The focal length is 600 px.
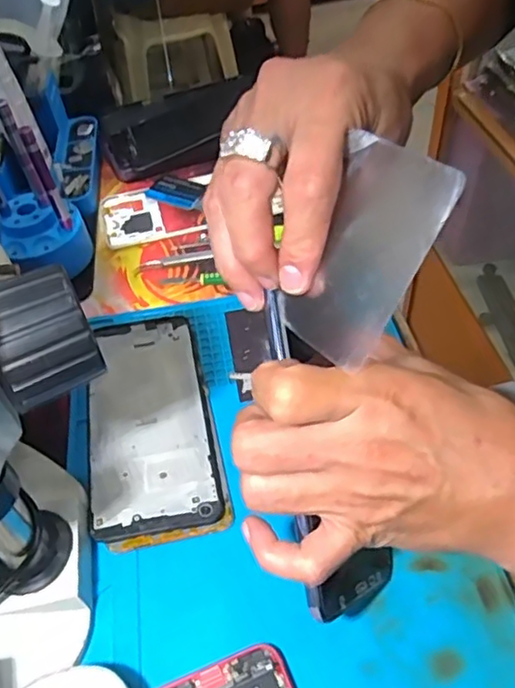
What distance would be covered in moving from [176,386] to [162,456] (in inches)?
2.15

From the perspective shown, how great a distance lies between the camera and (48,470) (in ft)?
1.175

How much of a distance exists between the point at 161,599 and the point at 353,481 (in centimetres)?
13.9

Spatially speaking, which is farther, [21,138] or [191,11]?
[191,11]

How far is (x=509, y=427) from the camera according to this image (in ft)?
0.817

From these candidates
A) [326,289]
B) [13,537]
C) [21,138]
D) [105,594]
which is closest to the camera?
[326,289]

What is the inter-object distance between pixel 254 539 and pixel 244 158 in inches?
6.18

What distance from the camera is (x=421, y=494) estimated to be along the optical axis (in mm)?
242

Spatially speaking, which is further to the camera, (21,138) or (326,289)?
(21,138)

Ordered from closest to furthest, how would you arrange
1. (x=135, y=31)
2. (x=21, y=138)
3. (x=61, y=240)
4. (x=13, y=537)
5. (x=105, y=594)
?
(x=13, y=537) → (x=105, y=594) → (x=21, y=138) → (x=61, y=240) → (x=135, y=31)

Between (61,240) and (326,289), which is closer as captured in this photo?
(326,289)

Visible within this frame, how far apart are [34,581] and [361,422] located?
18.3 cm

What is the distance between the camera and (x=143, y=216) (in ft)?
1.778

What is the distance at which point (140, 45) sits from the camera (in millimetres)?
1656

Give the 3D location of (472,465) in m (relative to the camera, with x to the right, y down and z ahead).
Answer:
(0.085, 0.048, 0.241)

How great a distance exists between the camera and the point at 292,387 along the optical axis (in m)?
0.229

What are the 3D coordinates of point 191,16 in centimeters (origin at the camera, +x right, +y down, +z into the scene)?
(-18.0, -88.9, 164.1)

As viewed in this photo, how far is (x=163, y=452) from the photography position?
364 mm

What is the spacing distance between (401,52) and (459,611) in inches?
11.04

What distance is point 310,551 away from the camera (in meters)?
0.249

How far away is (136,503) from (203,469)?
0.043 m

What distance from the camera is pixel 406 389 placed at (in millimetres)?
245

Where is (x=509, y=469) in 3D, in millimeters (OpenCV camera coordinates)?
(99, 50, 242)
